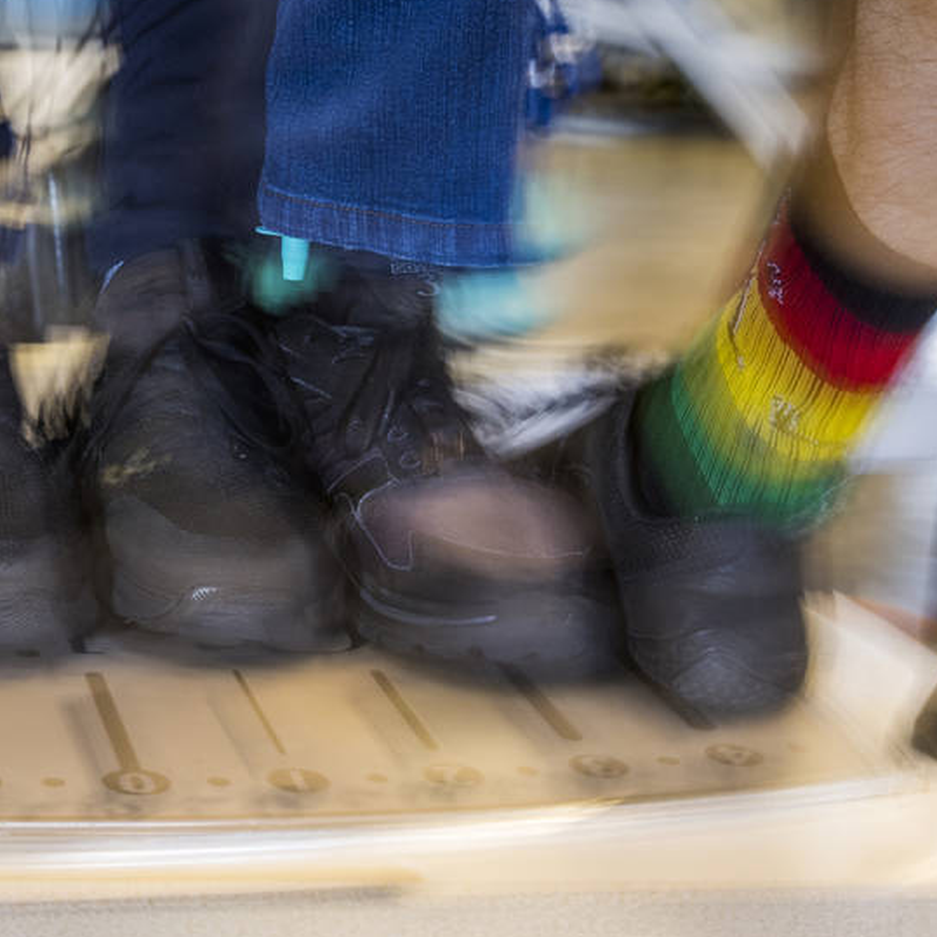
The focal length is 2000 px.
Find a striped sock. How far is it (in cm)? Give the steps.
Location: (777, 390)
Opposite edges: (670, 511), (864, 282)
Apparent size = √((864 − 670)² + (511 − 282)²) = 300 px
Real size ≈ 12.8 cm
Depth = focal length × real size ÷ apparent size = 2000 × 12.8 ÷ 300 = 85.3 cm
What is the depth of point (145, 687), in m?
0.862
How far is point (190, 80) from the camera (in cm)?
97.0
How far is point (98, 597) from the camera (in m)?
0.880
